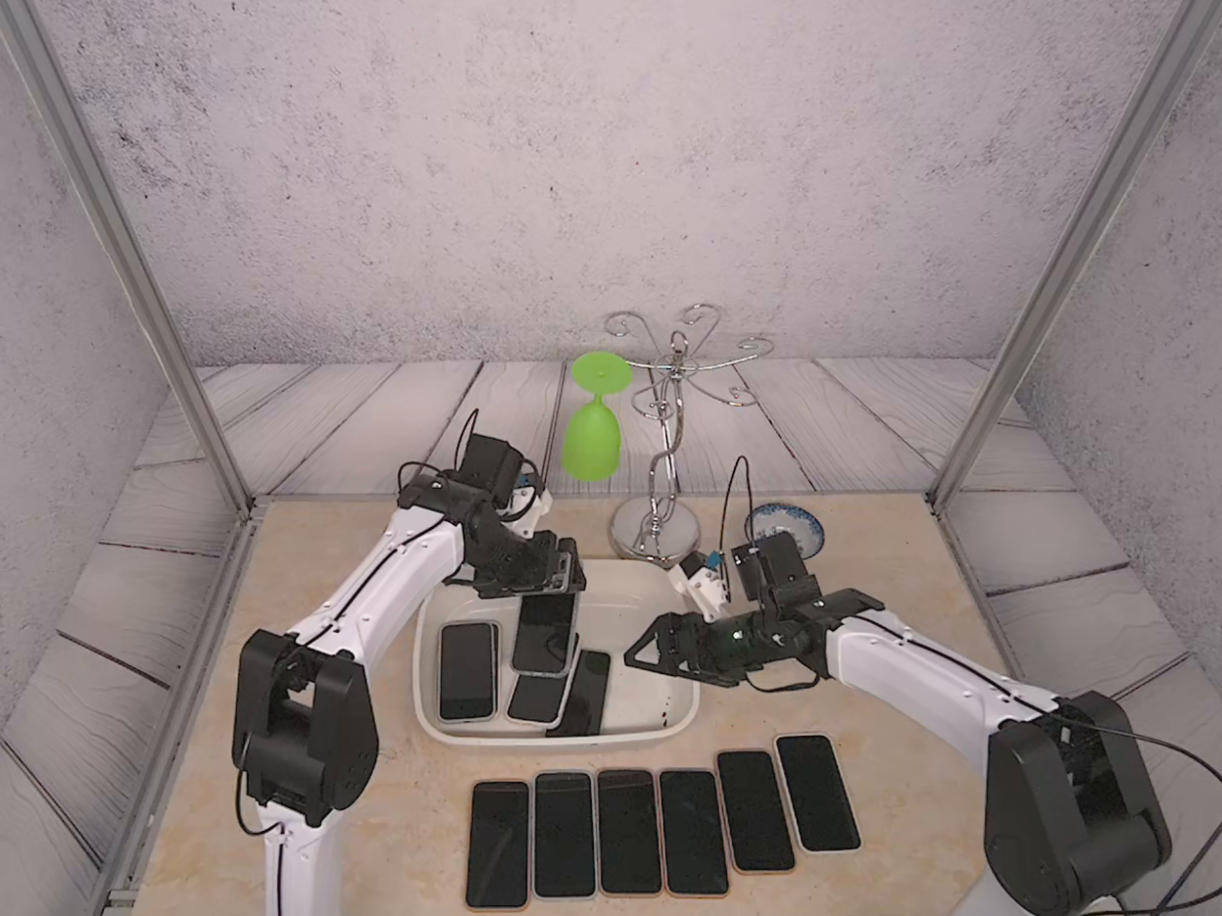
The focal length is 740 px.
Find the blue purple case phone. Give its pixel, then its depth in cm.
(820, 797), 90.1 cm
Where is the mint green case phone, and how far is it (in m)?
(470, 665), 0.983 m
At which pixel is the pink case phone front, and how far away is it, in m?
(689, 856), 0.849 m
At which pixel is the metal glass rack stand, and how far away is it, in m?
(660, 529), 1.174 m
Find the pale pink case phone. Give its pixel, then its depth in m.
(759, 841), 0.868 m
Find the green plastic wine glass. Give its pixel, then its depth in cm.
(590, 450), 99.4 cm
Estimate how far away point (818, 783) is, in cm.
91.3
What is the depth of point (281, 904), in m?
0.602
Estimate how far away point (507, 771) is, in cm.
93.4
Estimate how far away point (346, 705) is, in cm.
51.3
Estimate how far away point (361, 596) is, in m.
0.580
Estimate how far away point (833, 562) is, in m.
1.151
